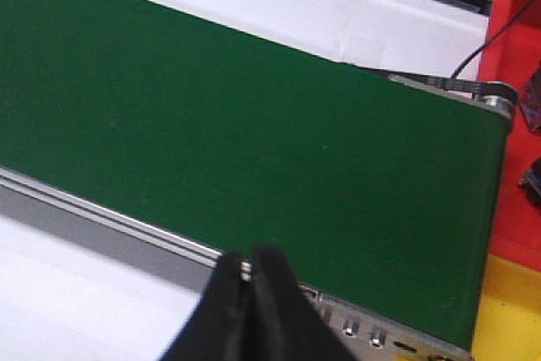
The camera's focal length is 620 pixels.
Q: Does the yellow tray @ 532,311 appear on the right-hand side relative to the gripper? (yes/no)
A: yes
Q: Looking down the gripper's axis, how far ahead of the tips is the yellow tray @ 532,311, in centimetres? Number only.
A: 21.6
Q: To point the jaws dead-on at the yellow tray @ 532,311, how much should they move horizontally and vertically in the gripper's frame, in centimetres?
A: 16.9 to the right, 16.2 down
